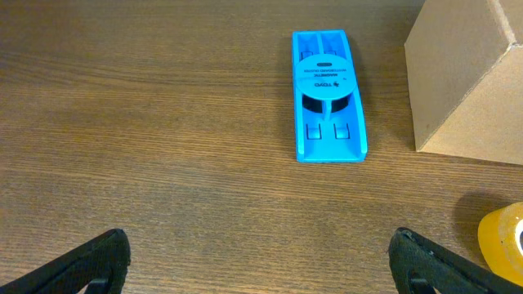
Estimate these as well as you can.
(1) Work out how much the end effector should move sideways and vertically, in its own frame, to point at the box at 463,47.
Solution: right: 132 mm; up: 55 mm
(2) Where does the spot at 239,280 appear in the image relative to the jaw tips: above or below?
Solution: below
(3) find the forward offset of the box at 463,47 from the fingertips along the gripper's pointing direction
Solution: approximately 112 mm
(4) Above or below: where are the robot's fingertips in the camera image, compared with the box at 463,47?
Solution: below
